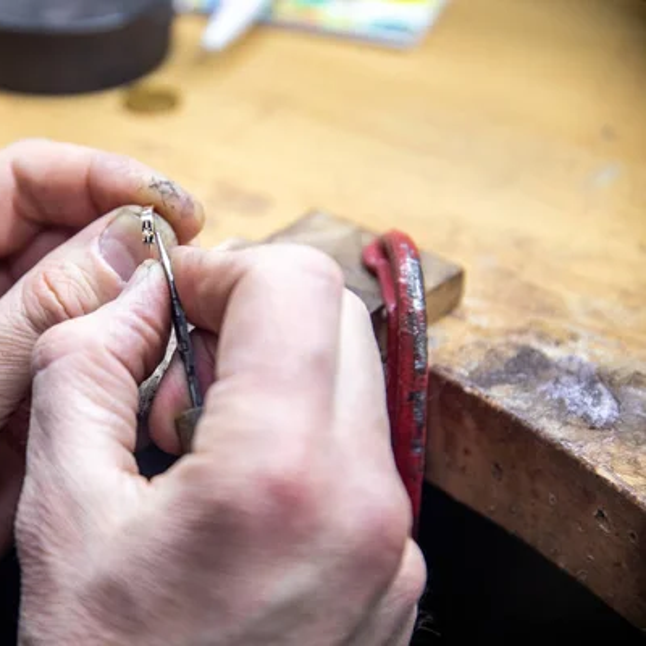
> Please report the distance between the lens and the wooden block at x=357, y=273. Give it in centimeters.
43.1 centimeters
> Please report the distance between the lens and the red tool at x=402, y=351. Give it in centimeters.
39.3 centimeters
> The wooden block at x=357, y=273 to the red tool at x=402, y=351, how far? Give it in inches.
1.8 inches
